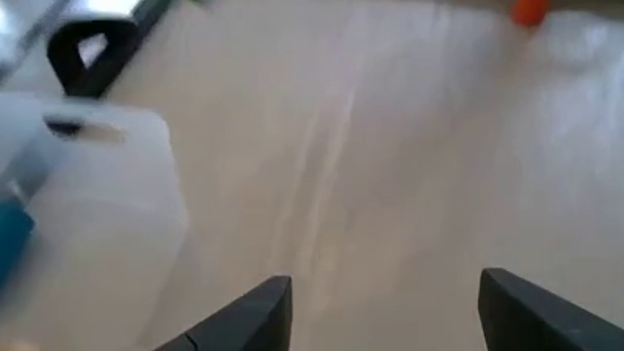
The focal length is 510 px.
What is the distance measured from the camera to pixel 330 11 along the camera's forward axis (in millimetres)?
498

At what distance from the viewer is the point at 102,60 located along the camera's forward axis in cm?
45.1

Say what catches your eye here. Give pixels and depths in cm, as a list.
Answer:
- small bin (115, 218): 34.8 cm

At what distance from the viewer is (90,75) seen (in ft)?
1.438

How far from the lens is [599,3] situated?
1.567ft

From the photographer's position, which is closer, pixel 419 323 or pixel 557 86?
pixel 419 323

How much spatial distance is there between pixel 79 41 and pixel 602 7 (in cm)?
47.7

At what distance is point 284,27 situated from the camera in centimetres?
48.6

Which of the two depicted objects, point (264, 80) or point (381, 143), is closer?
point (381, 143)

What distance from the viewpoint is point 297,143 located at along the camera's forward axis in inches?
15.22

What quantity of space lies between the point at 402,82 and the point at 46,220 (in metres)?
0.289

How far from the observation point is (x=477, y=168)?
35.9cm

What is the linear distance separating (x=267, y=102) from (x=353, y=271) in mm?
172

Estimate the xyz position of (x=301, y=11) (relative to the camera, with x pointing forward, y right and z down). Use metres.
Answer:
(0.501, -0.009, -0.158)

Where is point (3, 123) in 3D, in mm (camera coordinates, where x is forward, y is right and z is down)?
(321, -192, -32)

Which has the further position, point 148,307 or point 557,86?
point 557,86

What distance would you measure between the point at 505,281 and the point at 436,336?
0.201 metres

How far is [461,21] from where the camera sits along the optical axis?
0.474 m
